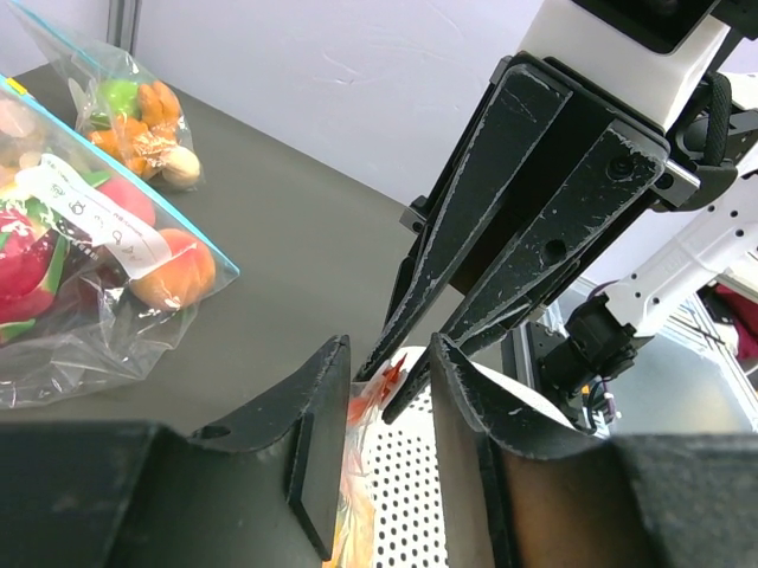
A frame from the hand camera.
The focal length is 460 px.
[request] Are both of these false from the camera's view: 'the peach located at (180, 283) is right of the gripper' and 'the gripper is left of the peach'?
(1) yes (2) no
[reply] 1
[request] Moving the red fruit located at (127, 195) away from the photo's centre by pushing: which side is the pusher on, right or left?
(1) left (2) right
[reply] 2
